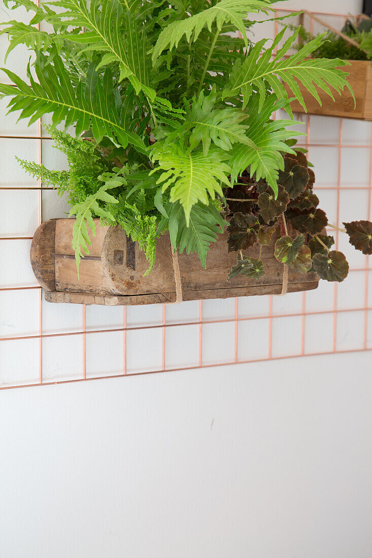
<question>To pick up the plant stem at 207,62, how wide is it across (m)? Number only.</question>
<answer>0.003</answer>
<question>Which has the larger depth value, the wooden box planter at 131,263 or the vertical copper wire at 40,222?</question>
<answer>vertical copper wire</answer>
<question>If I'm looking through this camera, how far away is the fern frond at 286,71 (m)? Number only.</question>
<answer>0.716</answer>
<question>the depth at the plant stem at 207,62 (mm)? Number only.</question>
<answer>735</answer>
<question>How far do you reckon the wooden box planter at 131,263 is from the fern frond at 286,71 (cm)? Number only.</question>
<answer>23.4</answer>
